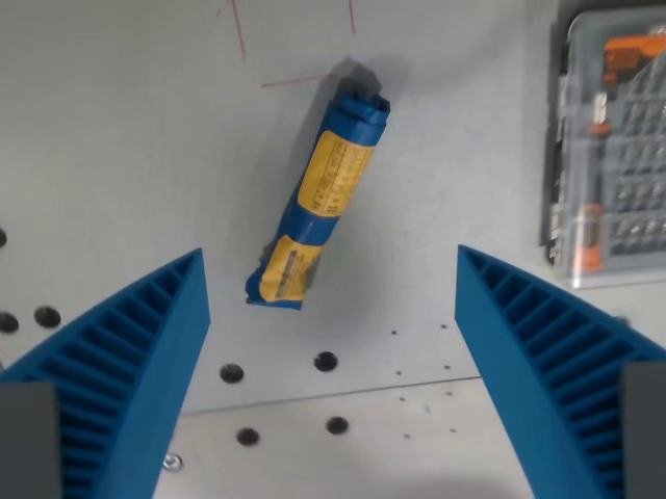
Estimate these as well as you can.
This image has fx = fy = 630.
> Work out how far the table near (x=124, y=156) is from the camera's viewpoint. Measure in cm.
39.1 centimeters
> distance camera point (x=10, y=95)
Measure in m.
0.373 meters
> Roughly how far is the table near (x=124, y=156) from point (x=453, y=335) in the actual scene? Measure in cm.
25.6 centimeters
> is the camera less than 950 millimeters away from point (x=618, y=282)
yes
